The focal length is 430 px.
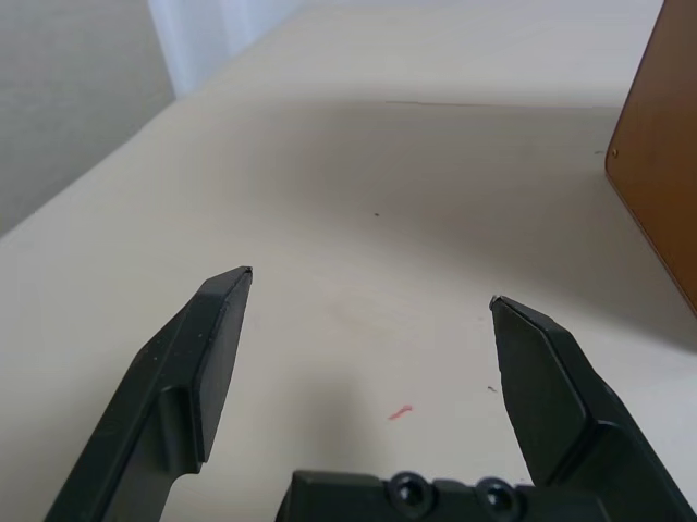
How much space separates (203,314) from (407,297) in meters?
0.125

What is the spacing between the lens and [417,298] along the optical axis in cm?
19.1

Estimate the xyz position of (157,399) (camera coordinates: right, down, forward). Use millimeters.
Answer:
(-29, 21, 65)

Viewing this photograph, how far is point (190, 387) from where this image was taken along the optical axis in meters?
0.066

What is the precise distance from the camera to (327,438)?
0.470ft

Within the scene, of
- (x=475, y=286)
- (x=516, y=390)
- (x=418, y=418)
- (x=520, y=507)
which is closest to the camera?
(x=520, y=507)

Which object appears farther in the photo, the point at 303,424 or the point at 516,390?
the point at 303,424

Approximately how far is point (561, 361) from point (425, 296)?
114 millimetres

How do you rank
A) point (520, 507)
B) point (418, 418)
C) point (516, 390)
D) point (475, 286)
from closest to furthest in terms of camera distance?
1. point (520, 507)
2. point (516, 390)
3. point (418, 418)
4. point (475, 286)

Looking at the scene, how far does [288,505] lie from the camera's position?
0.059 m

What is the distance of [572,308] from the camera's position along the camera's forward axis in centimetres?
18.3

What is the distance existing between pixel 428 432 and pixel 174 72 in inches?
27.80

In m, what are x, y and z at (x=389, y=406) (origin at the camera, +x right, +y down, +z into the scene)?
(0.014, 0.051, 0.151)

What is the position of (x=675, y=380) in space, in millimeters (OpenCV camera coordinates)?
(117, 42, 152)

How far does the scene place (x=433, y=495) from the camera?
0.063m

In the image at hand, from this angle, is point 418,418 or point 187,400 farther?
point 418,418

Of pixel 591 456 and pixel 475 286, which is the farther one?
pixel 475 286

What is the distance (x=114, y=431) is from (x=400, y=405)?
0.107 m

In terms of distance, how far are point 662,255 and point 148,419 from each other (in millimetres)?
226

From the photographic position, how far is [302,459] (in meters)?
0.141

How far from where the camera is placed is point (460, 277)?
7.83 inches

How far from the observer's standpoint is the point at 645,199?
21.6 cm
